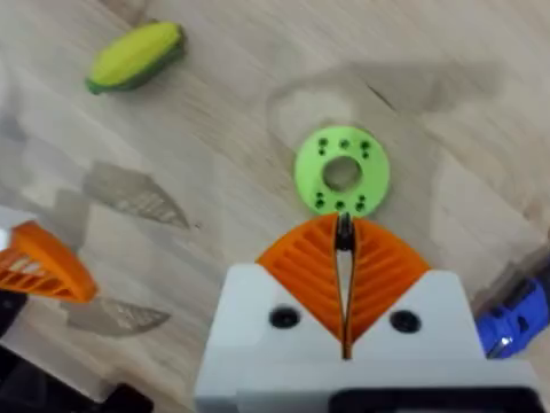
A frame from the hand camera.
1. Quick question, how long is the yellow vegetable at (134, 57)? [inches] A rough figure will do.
4
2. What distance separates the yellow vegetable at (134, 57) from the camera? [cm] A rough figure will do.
34
